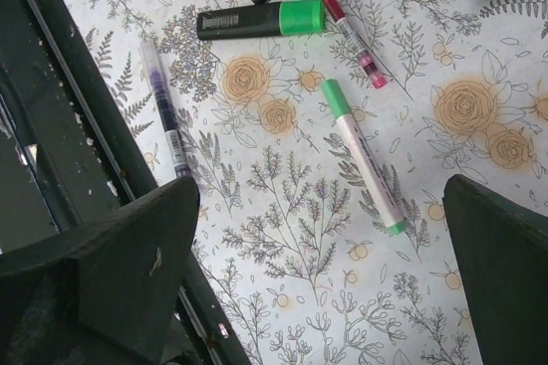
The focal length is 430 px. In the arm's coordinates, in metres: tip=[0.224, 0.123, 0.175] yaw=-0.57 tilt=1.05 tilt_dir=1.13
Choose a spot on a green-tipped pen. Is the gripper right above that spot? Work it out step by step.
Green-tipped pen: at (361, 155)
Where the gripper would land: (373, 194)
Error right in the picture ~ -0.008 m
Error up in the picture ~ 0.028 m
Picture right, in the arm's axes = (cos(yaw), sin(yaw)) = (cos(-0.57), sin(-0.57)) = (0.842, -0.540)
Picture up, in the arm's axes = (-sin(yaw), cos(yaw)) = (0.540, 0.842)
Move = error right * picture right + error up * picture up = -0.008 * (0.842, -0.540) + 0.028 * (0.540, 0.842) = (0.008, 0.028) m
Goal = tip + move = (0.224, 0.123) + (0.008, 0.028) = (0.232, 0.151) m
Length of the move = sqrt(0.008**2 + 0.028**2) = 0.029 m
Lined up (within 0.02 m)? 0.029 >= 0.02, so no
